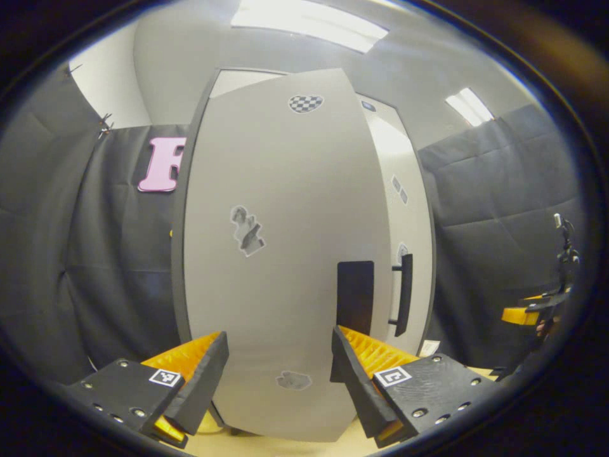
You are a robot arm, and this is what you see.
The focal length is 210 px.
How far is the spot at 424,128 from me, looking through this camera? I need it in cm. I'd say 118.4 cm.
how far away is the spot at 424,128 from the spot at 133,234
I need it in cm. Best guess: 197.9 cm.
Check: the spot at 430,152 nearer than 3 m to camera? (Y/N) Y
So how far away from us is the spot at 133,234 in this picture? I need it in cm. It's about 63.1 cm away.
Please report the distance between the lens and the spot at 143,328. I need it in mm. Looks like 558 mm.
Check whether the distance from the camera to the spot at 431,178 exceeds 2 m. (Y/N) N
